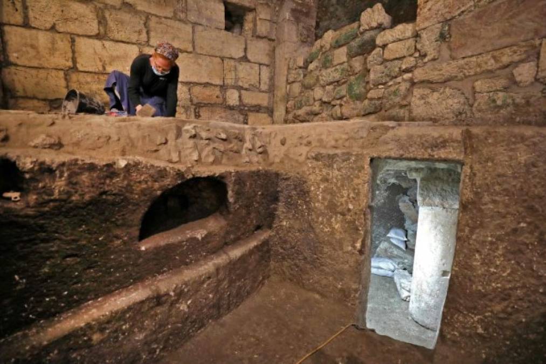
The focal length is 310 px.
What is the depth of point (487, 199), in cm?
200.2
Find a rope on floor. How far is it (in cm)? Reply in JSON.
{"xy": [324, 344], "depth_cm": 220.0}
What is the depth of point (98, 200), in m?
1.78
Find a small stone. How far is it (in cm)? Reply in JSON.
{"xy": [440, 105], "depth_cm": 277.1}
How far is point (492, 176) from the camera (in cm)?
198.2
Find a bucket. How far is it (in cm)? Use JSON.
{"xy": [81, 104], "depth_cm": 238.3}
